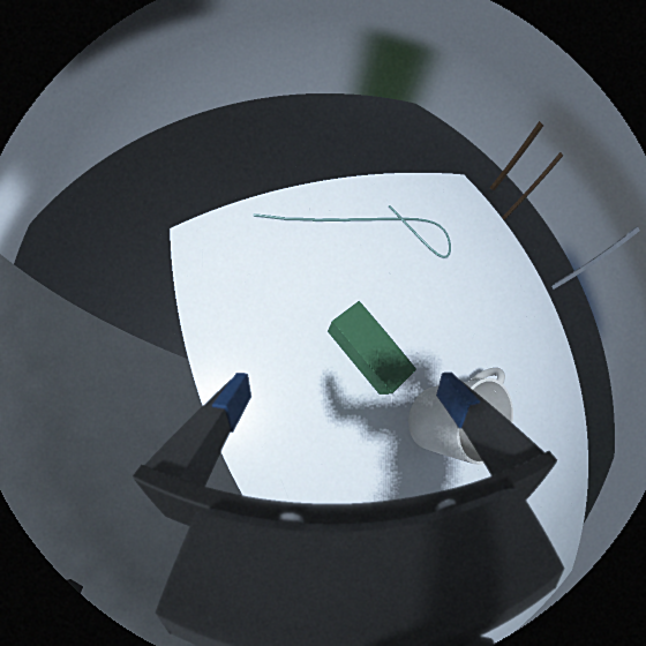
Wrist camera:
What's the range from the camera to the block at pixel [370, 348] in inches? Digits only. 8.7
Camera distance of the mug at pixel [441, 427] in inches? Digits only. 6.9
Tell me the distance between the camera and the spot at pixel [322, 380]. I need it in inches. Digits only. 9.7
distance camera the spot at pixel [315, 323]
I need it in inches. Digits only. 10.5
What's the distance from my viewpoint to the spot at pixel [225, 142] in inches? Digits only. 72.0
